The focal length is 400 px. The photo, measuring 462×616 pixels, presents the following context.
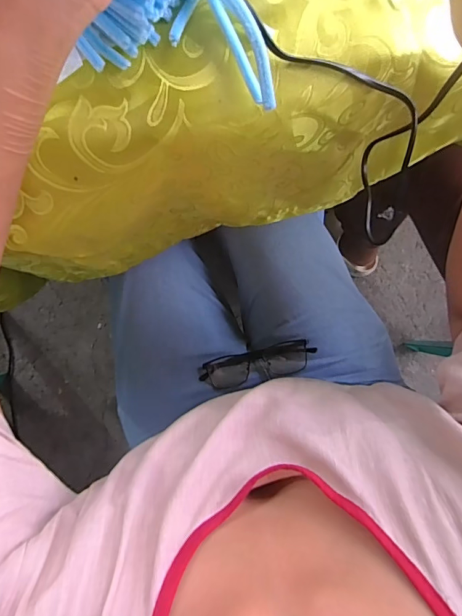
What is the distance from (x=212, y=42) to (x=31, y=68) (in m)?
0.11

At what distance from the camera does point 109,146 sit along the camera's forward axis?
0.848 ft

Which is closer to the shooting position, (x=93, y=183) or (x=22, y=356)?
(x=93, y=183)

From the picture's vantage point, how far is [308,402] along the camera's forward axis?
34.4 cm

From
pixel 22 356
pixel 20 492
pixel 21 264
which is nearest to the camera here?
pixel 20 492

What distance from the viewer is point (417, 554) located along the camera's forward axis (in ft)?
0.66

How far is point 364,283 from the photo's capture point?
1067 mm

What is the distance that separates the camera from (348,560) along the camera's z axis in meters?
0.21

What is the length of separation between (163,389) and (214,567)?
0.957 feet

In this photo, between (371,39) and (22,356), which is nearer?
(371,39)

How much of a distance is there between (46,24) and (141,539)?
0.28 m

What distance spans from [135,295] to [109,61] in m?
0.30

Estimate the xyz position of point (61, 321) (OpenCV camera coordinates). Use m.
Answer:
(-0.427, 0.033, 1.012)

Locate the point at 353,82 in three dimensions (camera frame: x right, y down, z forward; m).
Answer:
(0.079, -0.146, 0.260)

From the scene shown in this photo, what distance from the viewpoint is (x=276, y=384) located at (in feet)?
1.25

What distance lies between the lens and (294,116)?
26.8cm

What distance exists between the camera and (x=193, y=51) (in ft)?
0.83

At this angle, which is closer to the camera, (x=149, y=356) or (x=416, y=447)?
(x=416, y=447)

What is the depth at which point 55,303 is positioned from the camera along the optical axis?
1.01 meters

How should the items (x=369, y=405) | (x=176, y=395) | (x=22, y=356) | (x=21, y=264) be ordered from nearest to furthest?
(x=369, y=405) < (x=21, y=264) < (x=176, y=395) < (x=22, y=356)

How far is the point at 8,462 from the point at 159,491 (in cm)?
10.0

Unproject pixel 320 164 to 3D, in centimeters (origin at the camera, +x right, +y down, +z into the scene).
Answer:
(7.9, -12.6, 35.4)

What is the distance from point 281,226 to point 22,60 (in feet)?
1.09
